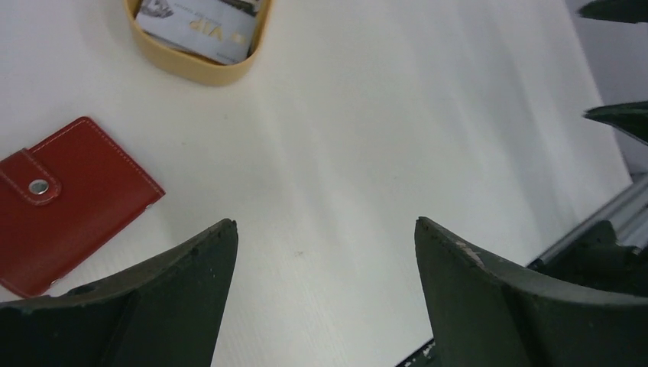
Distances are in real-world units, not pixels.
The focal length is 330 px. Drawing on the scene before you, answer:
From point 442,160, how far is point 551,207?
207 mm

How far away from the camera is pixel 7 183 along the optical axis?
0.205 m

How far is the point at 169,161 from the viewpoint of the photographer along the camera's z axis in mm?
267

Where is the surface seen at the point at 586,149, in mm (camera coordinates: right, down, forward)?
(417, -57, 530)

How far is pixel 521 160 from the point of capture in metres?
0.456

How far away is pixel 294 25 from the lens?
1.098 ft

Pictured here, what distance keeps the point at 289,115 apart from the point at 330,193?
0.277 ft

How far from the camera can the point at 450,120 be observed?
0.408m

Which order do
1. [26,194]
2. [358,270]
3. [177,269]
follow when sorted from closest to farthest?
[177,269] → [26,194] → [358,270]

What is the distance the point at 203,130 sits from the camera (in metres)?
0.282

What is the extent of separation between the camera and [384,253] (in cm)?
33.9

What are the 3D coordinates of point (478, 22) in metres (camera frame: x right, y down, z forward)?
(0.211, -0.229, 0.462)

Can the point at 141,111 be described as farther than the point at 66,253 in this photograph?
Yes

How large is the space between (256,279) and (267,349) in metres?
0.059

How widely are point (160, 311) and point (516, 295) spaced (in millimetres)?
82

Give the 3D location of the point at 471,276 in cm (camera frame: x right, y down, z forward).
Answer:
(3.9, 2.5, 8.9)

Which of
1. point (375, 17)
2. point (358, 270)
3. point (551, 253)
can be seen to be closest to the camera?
point (358, 270)

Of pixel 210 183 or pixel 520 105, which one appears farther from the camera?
pixel 520 105

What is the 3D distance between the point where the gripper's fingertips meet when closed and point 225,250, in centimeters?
4.4

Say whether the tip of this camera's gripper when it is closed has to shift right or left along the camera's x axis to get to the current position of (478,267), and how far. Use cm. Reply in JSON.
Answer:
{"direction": "right", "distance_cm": 4.2}

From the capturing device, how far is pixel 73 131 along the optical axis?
22.8cm

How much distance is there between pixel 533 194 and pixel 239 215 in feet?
1.312

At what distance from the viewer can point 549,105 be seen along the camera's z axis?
0.504m

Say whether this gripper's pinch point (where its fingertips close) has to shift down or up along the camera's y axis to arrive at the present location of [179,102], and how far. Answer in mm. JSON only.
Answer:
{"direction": "up", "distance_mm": 87}

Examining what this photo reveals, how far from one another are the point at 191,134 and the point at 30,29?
0.428 ft

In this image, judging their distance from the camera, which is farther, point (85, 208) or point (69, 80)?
point (69, 80)

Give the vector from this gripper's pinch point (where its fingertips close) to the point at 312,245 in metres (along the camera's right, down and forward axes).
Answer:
(-0.014, 0.038, 0.158)
